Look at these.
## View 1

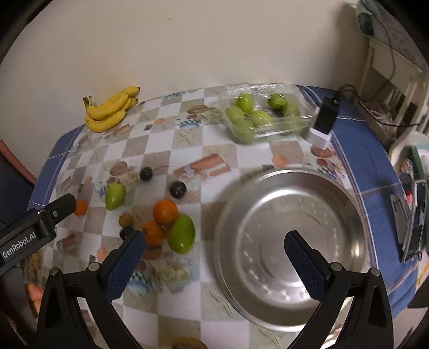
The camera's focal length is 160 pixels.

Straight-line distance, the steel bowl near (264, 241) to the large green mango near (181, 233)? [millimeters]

116

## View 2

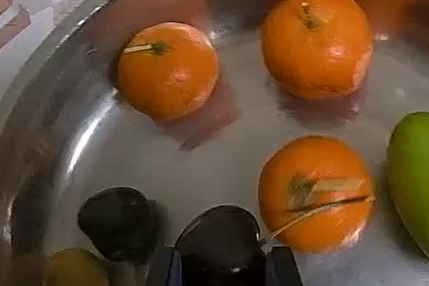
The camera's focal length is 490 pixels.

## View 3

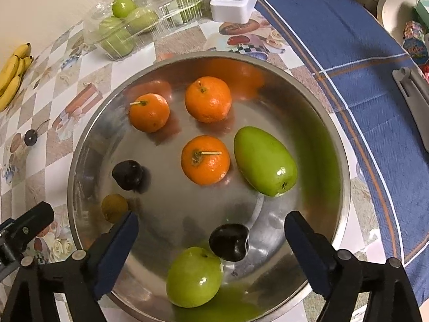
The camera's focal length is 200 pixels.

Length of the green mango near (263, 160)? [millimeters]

55

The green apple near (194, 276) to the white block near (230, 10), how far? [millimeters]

277

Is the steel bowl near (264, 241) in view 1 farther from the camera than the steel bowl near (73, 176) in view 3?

yes

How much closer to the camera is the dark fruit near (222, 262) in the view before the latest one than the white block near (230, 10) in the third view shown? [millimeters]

78

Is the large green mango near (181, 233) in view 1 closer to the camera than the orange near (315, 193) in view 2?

no

